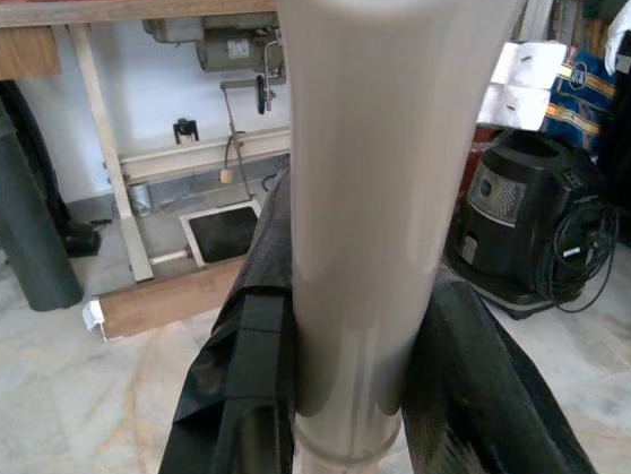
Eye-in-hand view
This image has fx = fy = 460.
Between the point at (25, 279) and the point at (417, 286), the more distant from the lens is the point at (25, 279).
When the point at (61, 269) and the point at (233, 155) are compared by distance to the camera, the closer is the point at (61, 269).
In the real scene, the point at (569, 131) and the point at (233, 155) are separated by 35.4 inches, point to point.
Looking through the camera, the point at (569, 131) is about 44.1 inches away.
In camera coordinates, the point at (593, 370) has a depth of 39.4 inches.
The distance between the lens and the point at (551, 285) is 41.1 inches.
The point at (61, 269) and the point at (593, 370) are 48.5 inches apart.
